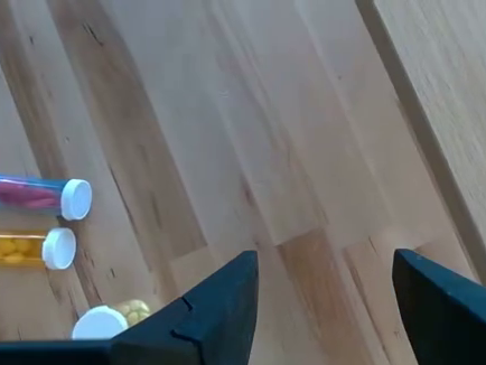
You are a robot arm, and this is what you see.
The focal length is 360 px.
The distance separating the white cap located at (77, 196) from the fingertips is 0.20 m.
